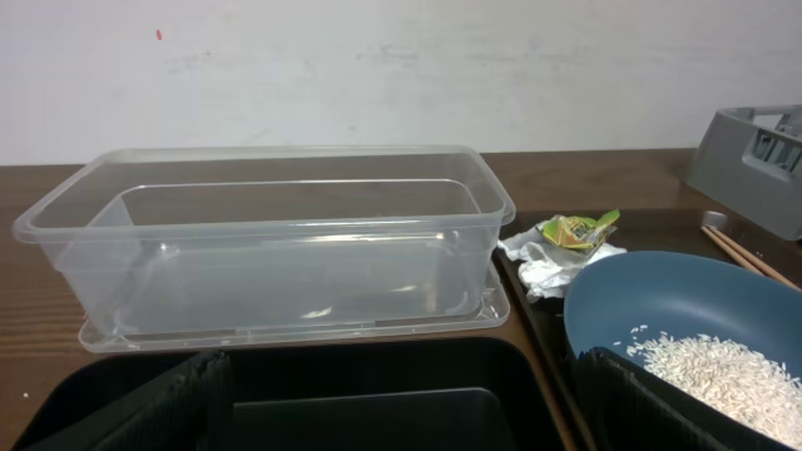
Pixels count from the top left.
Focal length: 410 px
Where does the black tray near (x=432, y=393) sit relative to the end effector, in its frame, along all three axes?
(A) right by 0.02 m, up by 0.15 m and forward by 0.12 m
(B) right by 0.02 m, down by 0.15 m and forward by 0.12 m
B
